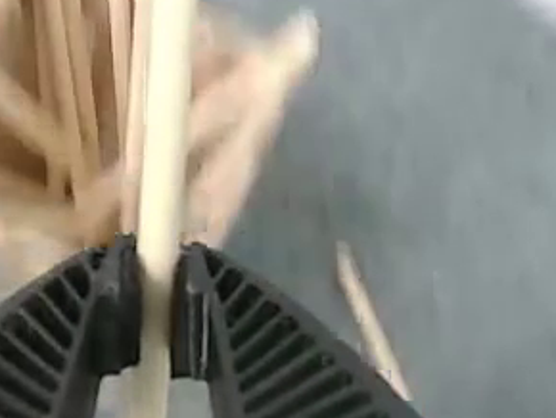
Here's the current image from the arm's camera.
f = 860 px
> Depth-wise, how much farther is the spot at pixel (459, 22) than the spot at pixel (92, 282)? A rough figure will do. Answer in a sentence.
Measured from the camera, the spot at pixel (459, 22) sits behind the spot at pixel (92, 282) by 30 cm.
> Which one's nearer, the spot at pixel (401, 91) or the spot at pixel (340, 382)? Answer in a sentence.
Between the spot at pixel (340, 382) and the spot at pixel (401, 91), the nearer to the camera turns out to be the spot at pixel (340, 382).
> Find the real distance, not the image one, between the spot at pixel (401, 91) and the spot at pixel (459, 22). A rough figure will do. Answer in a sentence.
The actual distance between the spot at pixel (401, 91) and the spot at pixel (459, 22) is close to 5 cm.
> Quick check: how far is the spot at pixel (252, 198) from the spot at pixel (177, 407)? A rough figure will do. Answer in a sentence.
The 3D distance between the spot at pixel (252, 198) and the spot at pixel (177, 407) comes to 9 cm.
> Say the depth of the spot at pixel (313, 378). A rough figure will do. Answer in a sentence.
The spot at pixel (313, 378) appears at a camera distance of 10 cm.
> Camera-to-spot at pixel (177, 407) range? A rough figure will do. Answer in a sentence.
From where the picture was taken, the spot at pixel (177, 407) is about 34 cm away.
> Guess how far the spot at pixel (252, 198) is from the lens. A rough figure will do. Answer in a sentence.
The camera is separated from the spot at pixel (252, 198) by 37 cm.
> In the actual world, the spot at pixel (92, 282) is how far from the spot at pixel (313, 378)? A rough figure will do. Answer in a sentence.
Measured point to point, the spot at pixel (92, 282) and the spot at pixel (313, 378) are 4 cm apart.
